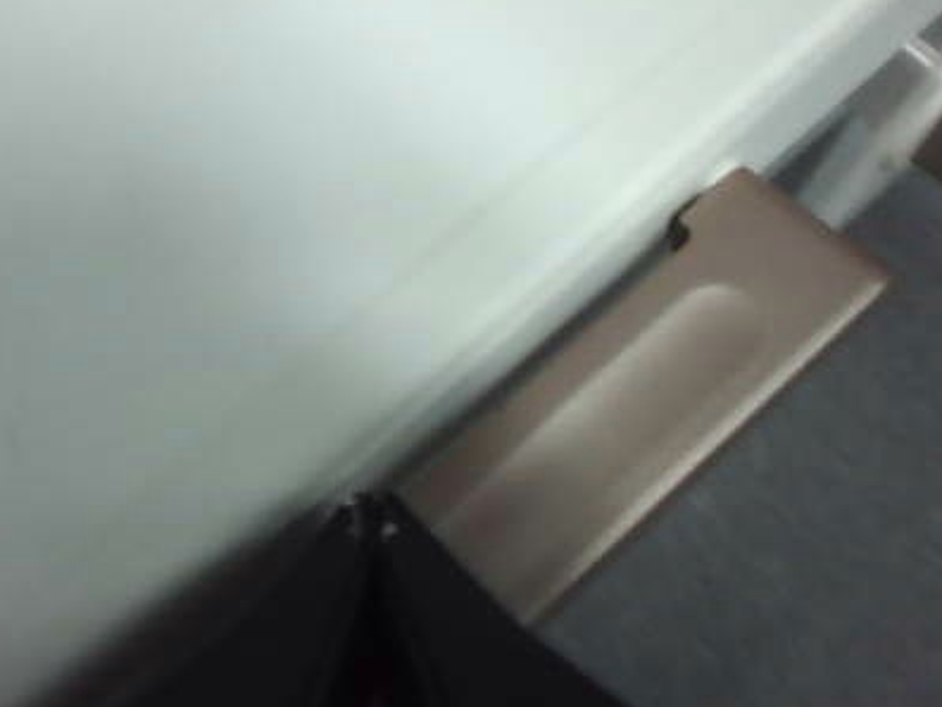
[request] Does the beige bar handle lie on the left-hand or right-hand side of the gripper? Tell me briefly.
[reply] Right!
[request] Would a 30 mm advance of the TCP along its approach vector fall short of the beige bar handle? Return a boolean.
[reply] false
